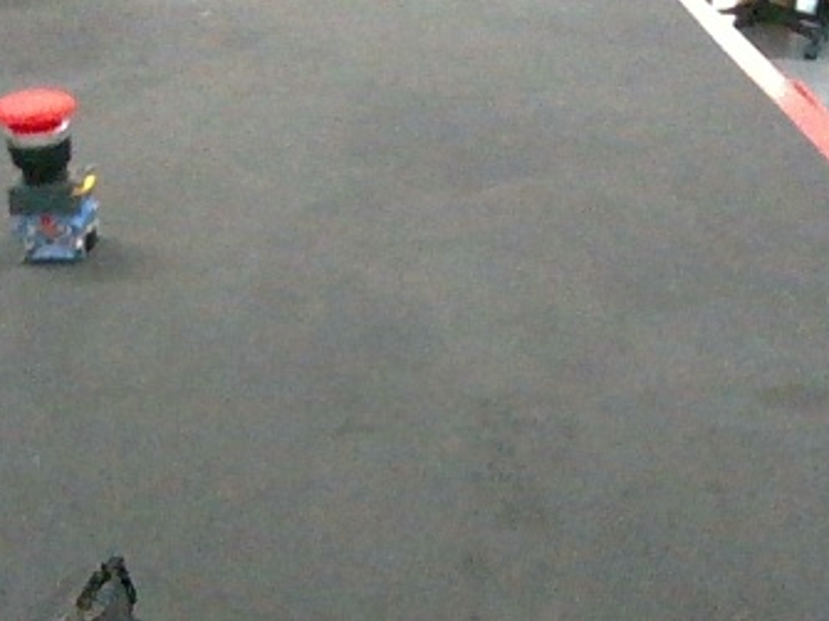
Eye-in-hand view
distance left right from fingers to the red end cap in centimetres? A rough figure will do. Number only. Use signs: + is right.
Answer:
-20
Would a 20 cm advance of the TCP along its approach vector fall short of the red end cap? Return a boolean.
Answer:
True
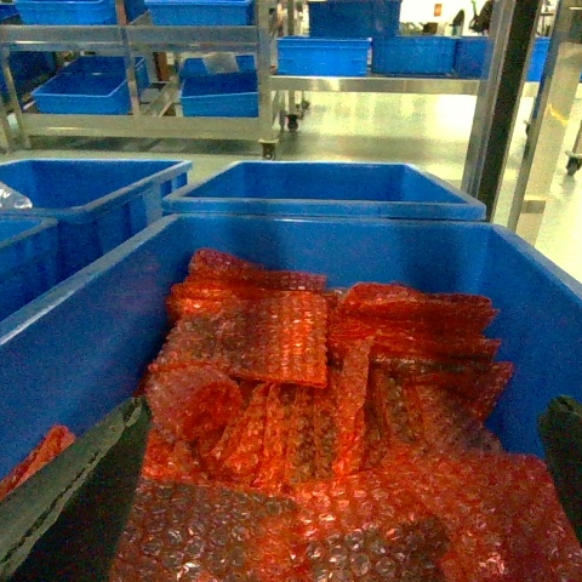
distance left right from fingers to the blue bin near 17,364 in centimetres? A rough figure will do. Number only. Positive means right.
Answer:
-16
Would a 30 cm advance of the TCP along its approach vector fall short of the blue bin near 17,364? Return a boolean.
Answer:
False
